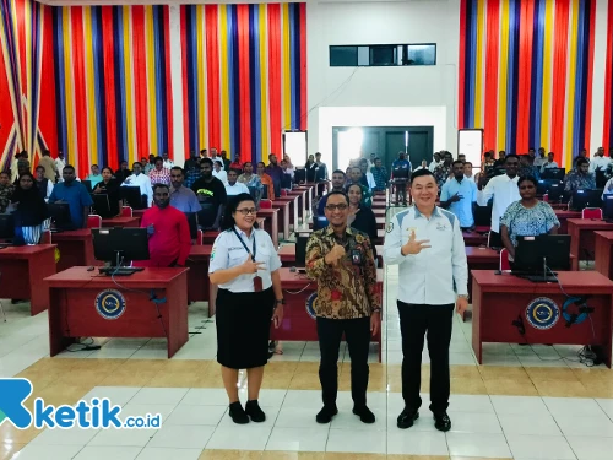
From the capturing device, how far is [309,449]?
3.96m

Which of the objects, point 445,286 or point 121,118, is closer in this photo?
point 445,286

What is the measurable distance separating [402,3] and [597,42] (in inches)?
213

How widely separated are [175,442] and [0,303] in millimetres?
4261

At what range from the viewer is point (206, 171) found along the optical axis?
8.87 meters

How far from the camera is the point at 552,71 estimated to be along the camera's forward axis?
740 inches

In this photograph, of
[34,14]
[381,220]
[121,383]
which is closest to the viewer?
[121,383]

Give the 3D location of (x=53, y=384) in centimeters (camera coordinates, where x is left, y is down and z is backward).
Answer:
(190, 116, -514)

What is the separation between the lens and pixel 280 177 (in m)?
14.6

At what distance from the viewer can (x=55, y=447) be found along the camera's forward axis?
4032 mm

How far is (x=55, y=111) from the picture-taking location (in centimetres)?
2023

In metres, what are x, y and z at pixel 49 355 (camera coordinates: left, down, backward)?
(2.20, 1.07, -5.88)

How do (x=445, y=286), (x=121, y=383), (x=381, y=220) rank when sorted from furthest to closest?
(x=381, y=220), (x=121, y=383), (x=445, y=286)

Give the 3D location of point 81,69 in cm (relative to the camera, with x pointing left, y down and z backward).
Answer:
(657, -469, -2003)

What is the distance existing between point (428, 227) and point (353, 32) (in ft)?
53.4

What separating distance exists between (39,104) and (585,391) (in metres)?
18.0

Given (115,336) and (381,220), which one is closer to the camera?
(115,336)

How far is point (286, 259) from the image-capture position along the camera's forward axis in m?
6.55

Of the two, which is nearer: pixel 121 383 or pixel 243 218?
pixel 243 218

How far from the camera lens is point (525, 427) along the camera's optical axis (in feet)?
13.9

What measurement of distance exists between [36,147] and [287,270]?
50.7 feet

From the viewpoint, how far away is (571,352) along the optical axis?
18.9 feet

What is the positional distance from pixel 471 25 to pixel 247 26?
20.8ft
